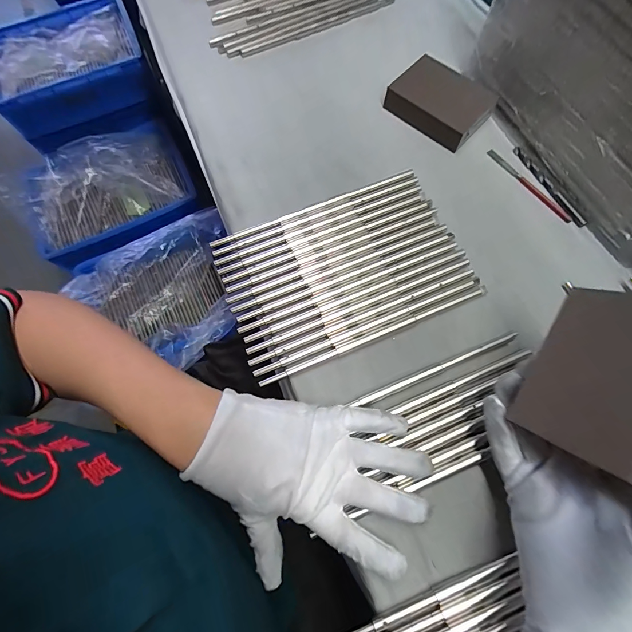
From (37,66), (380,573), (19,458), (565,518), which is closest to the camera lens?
(19,458)

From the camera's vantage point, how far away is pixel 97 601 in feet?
0.502

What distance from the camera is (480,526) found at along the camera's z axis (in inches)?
9.96

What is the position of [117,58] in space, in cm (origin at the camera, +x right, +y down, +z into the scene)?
(-52.7, -68.2, 90.6)

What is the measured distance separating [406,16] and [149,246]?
650 mm

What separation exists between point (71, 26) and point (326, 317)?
125.0 cm

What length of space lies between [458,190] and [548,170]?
0.309 ft

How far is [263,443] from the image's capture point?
0.222 metres

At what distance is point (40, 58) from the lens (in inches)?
36.39

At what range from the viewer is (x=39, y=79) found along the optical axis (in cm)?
91.6

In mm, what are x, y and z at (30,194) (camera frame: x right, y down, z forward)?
(-703, -298, 841)

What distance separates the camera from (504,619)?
0.225 m

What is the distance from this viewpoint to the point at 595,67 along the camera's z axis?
0.273 m

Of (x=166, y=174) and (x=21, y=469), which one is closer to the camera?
(x=21, y=469)

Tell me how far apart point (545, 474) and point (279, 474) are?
6.66 inches

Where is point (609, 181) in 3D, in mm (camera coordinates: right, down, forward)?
(256, -117, 298)

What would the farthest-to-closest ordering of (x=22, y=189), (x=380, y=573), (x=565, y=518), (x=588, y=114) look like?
1. (x=22, y=189)
2. (x=588, y=114)
3. (x=380, y=573)
4. (x=565, y=518)

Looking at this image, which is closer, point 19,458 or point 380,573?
point 19,458

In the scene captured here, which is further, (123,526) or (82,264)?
(82,264)

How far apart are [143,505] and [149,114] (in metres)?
1.146

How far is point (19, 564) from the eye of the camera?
14.6cm

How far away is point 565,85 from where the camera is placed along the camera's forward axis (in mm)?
298

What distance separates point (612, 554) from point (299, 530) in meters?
0.304
